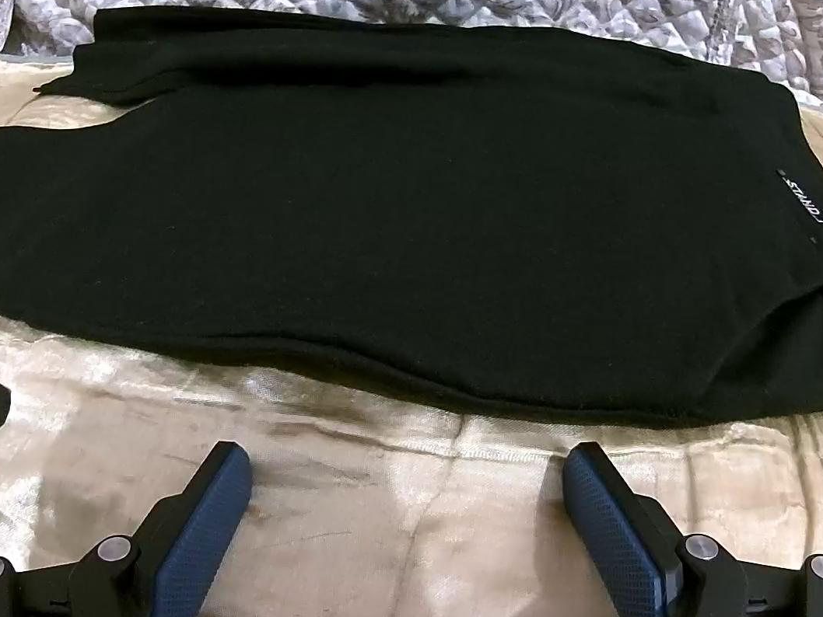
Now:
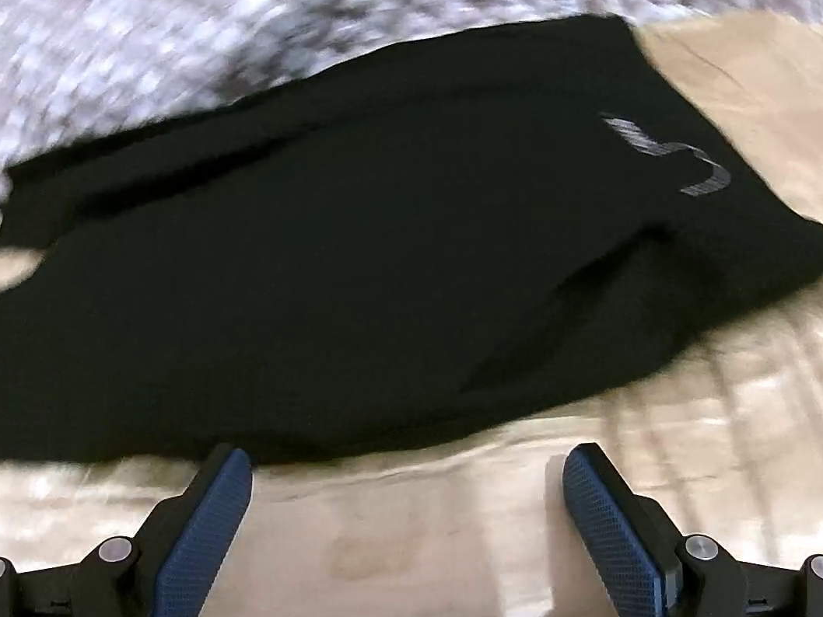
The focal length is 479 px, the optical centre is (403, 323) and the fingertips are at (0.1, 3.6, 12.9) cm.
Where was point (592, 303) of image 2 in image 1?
[779, 335]
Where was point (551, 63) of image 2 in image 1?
[728, 105]
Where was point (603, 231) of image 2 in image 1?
[797, 273]
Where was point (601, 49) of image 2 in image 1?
[772, 110]
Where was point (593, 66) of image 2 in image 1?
[763, 122]
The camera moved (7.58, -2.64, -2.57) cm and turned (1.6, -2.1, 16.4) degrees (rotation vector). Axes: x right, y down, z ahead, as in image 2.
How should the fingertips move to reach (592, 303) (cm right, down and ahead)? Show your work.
Same point in image 1: (779, 335)
Lens distortion: too large to triangulate
Depth by eye ≈ 14.4 cm
Right of the camera ≈ 6.0 cm
Down from the camera ≈ -0.7 cm
Offset = (right, down, depth) − fingertips = (6.0, -0.7, 14.4) − (0.1, 3.6, 12.9) = (5.9, -4.3, 1.5) cm
Would the fingertips close on that exact spot? no
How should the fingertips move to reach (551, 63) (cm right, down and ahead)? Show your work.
Same point in image 1: (728, 105)
Lens distortion: too large to triangulate
Depth by eye ≈ 24.0 cm
Right of the camera ≈ 8.6 cm
Down from the camera ≈ -15.2 cm
Offset = (right, down, depth) − fingertips = (8.6, -15.2, 24.0) − (0.1, 3.6, 12.9) = (8.5, -18.8, 11.1) cm
Would the fingertips close on that exact spot? no
